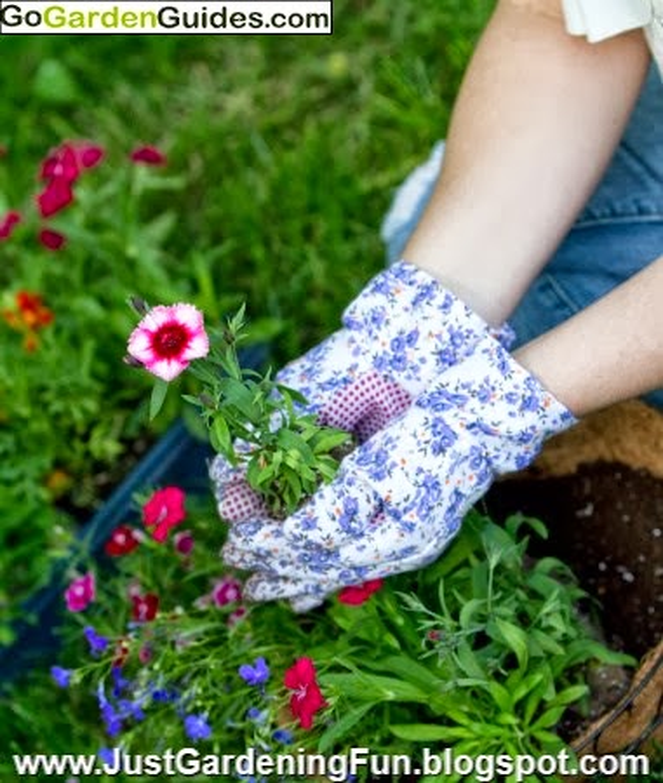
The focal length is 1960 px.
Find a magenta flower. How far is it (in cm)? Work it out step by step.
Location: (169, 340)
Edges: (138, 361), (202, 317)
Apparent size = sqrt((202 - 138)**2 + (361 - 317)**2) = 78 px
Physical size ~ 3.8 cm
Depth = focal length * physical size / apparent size = 1960 * 3.8 / 78 = 95.5 cm
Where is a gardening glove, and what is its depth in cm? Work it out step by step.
Location: (404, 482)
Edges: (251, 597), (540, 385)
Apparent size = sqrt((540 - 251)**2 + (597 - 385)**2) = 358 px
Physical size ~ 19.8 cm
Depth = focal length * physical size / apparent size = 1960 * 19.8 / 358 = 108.4 cm
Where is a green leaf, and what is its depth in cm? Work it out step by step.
Location: (375, 688)
Edges: (321, 679), (428, 696)
Apparent size = sqrt((428 - 321)**2 + (696 - 679)**2) = 108 px
Physical size ~ 6.1 cm
Depth = focal length * physical size / apparent size = 1960 * 6.1 / 108 = 110.7 cm
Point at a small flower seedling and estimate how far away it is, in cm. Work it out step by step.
Location: (239, 404)
Edges: (131, 300), (319, 484)
Apparent size = sqrt((319 - 131)**2 + (484 - 300)**2) = 263 px
Physical size ~ 14.0 cm
Depth = focal length * physical size / apparent size = 1960 * 14.0 / 263 = 104.3 cm
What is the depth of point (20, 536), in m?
1.460
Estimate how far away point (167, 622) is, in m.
1.223
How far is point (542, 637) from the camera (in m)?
1.119
